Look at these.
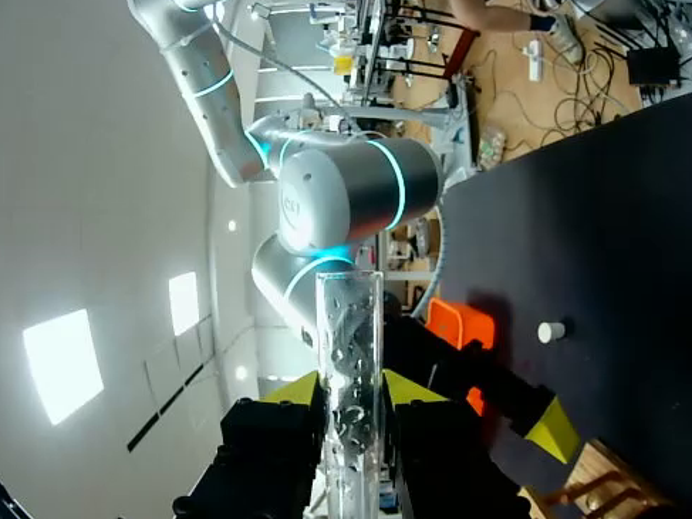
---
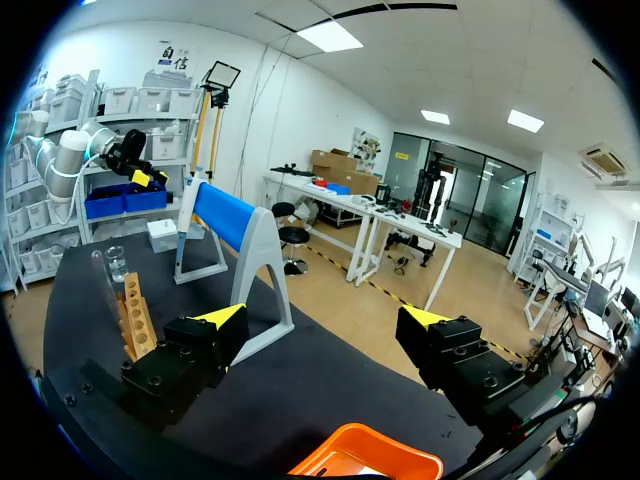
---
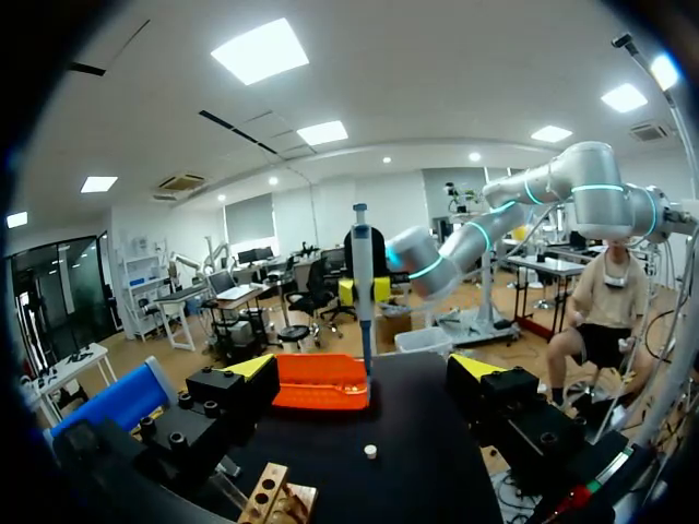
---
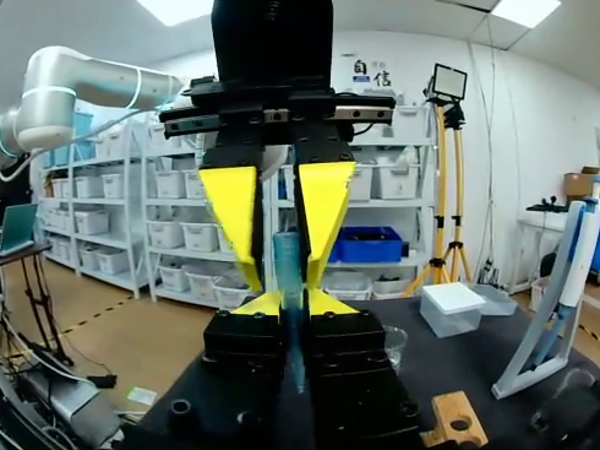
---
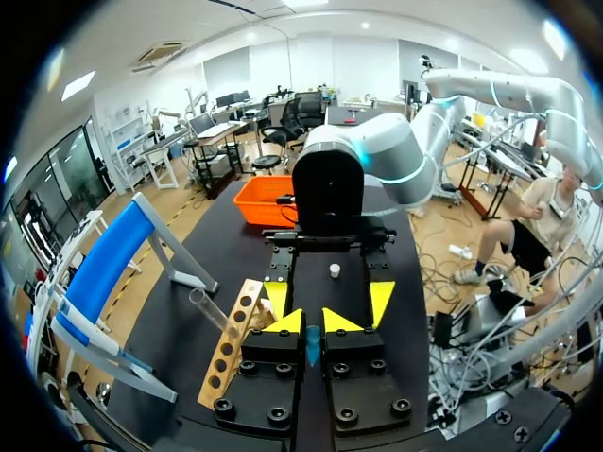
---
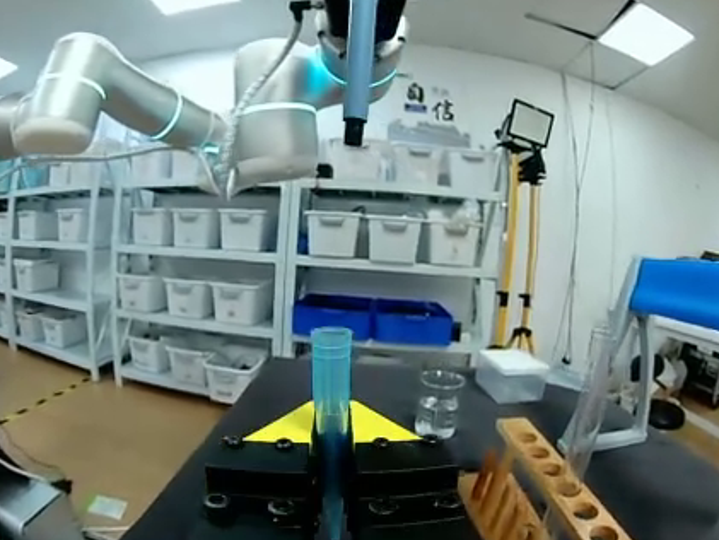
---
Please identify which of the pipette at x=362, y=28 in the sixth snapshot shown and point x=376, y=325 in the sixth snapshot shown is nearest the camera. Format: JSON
{"estimate": "pipette at x=362, y=28 in the sixth snapshot shown"}
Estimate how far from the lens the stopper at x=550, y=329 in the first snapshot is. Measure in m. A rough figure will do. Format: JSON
{"estimate_m": 0.26}
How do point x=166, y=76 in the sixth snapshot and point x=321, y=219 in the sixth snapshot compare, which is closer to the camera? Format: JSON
{"estimate": "point x=321, y=219 in the sixth snapshot"}
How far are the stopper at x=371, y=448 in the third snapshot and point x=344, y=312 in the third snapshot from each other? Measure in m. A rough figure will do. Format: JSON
{"estimate_m": 3.04}
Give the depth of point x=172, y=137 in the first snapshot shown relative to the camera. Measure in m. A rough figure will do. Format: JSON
{"estimate_m": 2.51}
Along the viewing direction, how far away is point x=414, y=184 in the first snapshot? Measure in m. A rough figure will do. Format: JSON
{"estimate_m": 0.29}
